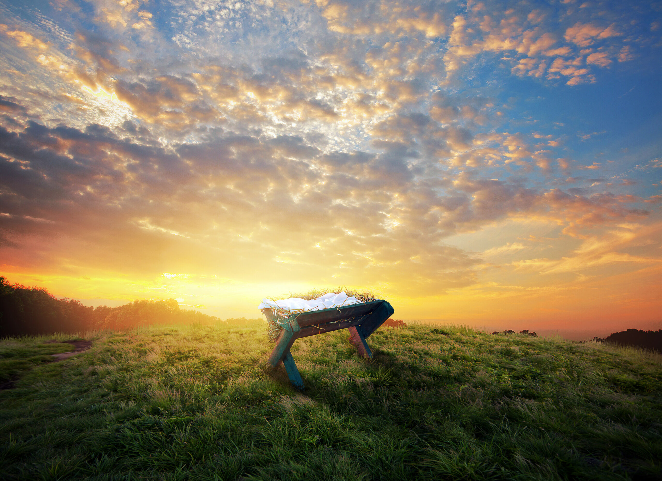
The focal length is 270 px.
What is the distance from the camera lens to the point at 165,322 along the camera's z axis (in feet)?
51.5

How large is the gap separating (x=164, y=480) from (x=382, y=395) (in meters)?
3.22

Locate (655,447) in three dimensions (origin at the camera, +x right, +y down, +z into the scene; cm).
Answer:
(340, 217, 278)

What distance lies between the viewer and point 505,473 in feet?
8.70

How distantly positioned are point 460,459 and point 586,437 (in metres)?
1.67

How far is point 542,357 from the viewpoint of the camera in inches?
292

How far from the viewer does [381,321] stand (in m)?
6.92

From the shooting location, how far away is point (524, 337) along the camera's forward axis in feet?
36.6

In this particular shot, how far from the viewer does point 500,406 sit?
13.6ft

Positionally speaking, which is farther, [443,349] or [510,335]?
[510,335]

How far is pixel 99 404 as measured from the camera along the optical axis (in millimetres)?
4945

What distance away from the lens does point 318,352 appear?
767cm

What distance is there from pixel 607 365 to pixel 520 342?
304cm

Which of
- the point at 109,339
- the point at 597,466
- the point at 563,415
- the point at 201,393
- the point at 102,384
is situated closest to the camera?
the point at 597,466

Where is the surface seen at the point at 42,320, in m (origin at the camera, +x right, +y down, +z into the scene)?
(-16.25, 4.49, 14.94)

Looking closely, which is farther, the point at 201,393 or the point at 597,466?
the point at 201,393

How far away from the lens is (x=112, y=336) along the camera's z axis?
10.9 m

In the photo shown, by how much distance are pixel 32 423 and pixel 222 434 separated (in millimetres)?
3547

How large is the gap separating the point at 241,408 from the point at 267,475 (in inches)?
72.3

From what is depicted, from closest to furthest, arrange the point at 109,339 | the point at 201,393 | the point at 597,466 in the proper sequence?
the point at 597,466
the point at 201,393
the point at 109,339

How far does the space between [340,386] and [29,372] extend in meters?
8.75

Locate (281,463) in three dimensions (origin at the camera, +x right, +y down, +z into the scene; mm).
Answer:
(-563, 2532, 3016)

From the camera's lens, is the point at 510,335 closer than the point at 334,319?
No
